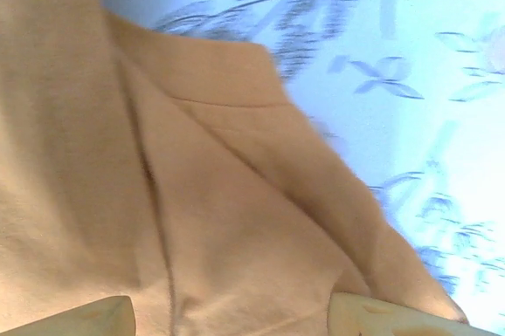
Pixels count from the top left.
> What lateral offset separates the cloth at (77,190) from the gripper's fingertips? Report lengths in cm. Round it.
5 left
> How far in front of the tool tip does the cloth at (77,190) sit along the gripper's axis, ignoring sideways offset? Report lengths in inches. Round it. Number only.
1
